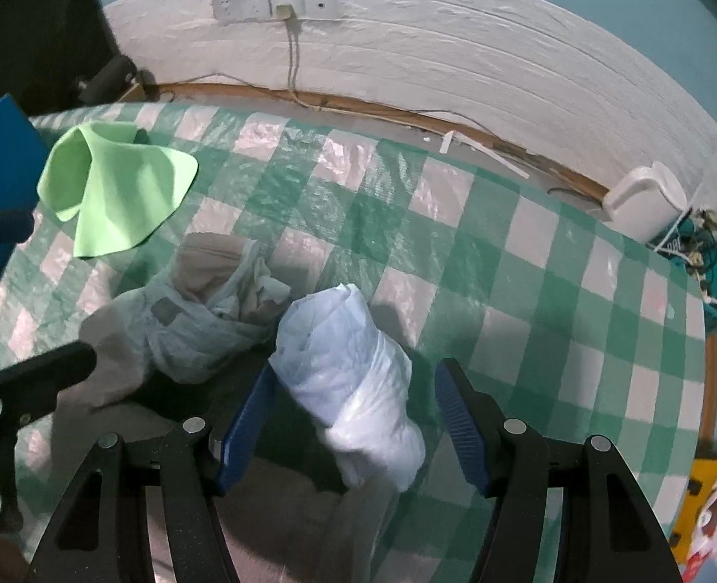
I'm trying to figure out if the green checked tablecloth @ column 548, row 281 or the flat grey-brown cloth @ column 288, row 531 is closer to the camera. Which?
flat grey-brown cloth
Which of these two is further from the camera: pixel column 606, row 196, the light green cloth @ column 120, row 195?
pixel column 606, row 196
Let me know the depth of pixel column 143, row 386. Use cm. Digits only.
12.4
